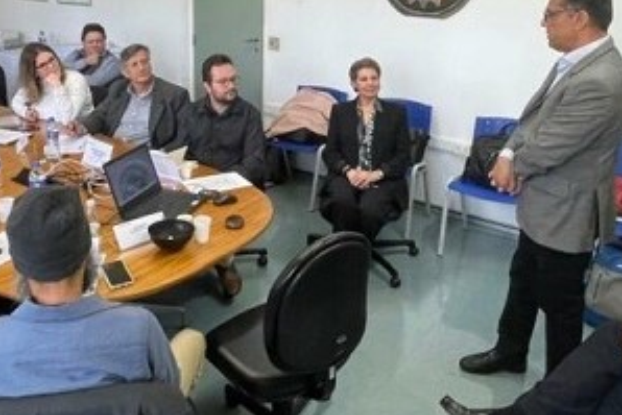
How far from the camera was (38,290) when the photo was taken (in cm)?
135

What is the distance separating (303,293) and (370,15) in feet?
10.2

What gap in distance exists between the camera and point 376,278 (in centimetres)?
359

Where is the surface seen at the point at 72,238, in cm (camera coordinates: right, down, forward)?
(-49, 6, 131)

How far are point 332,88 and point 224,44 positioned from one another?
47.5 inches

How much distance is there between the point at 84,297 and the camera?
1.39m

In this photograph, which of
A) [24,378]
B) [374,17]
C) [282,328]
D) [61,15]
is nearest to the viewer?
[24,378]

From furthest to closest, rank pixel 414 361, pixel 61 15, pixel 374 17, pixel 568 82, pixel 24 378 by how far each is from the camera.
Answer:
1. pixel 61 15
2. pixel 374 17
3. pixel 414 361
4. pixel 568 82
5. pixel 24 378

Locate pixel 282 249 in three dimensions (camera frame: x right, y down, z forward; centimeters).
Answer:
(-17, 23, 385)

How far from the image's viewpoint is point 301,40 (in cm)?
485

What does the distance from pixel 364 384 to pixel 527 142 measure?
1174 millimetres

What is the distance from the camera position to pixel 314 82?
4884mm

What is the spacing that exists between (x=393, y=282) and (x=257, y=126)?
45.2 inches

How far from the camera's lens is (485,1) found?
154 inches

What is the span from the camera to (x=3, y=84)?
5411mm

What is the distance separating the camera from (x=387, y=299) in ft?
11.1

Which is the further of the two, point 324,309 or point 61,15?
point 61,15

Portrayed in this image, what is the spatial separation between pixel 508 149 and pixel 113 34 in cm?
488

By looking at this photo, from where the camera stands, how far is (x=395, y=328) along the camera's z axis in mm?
3104

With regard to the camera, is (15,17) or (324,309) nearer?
(324,309)

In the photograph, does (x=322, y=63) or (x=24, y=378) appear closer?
(x=24, y=378)

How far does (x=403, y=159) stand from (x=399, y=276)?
2.15ft

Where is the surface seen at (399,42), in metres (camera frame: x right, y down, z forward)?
(0.62, -1.17, 4.34)
